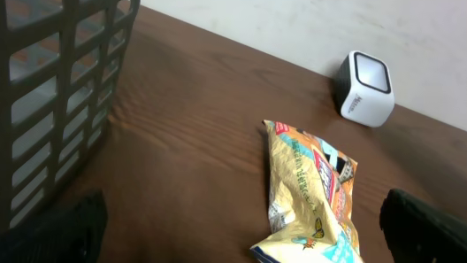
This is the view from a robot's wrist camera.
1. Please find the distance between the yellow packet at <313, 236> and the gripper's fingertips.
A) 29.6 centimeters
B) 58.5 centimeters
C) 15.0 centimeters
C
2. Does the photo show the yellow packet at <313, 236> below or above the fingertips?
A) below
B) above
A
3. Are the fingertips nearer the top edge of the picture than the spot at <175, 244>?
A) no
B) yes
B
